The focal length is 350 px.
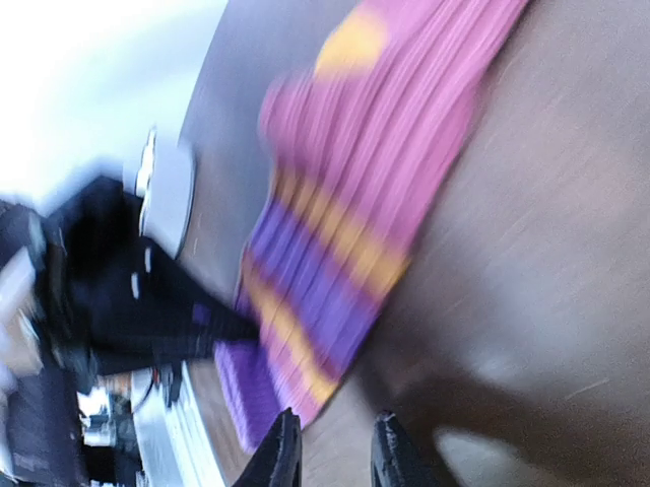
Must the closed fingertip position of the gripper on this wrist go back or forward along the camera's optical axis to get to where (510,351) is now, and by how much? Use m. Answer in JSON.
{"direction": "back", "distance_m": 0.019}

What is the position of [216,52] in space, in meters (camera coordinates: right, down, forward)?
(-0.123, -0.206, 0.323)

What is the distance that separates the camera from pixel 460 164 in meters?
0.091

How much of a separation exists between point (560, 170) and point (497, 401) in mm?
59

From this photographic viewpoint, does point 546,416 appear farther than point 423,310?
No

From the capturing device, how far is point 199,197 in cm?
28.3

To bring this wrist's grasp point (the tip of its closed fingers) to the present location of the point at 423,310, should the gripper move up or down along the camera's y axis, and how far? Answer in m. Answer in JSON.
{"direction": "up", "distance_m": 0.034}

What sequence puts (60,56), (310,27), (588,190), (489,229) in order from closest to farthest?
(588,190) → (489,229) → (310,27) → (60,56)

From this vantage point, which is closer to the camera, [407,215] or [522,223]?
[522,223]

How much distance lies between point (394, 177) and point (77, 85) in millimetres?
476

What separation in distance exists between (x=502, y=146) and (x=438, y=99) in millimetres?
24

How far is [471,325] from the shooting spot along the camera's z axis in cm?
8.3

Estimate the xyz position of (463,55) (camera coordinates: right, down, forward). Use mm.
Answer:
(39, -54, 85)

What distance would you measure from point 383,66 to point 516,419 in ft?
0.376

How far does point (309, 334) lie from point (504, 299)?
0.078 m

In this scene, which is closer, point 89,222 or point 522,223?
point 522,223

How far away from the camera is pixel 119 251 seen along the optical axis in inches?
5.56

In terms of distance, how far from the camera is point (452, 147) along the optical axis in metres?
0.091

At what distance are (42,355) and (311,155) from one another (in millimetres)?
154

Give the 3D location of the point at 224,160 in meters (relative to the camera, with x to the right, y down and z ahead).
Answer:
(-0.078, -0.060, 0.242)

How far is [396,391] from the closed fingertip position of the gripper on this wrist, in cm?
2.2

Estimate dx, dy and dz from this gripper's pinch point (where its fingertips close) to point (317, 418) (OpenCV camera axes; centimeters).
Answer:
(-0.7, 1.8, 3.7)

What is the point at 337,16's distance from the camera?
147mm

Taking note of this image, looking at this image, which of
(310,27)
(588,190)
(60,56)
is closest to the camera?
(588,190)

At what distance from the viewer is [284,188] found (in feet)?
0.521

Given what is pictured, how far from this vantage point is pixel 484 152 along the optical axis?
0.278 feet

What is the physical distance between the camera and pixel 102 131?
40.0 centimetres
